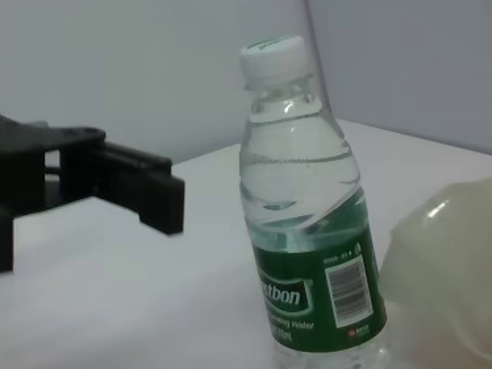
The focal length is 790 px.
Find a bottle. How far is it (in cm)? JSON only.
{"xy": [313, 232], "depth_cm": 37.3}
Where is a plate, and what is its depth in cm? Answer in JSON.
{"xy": [462, 270], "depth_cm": 43.6}
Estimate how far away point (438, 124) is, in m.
0.721
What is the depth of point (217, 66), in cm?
86.3
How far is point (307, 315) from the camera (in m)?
0.382
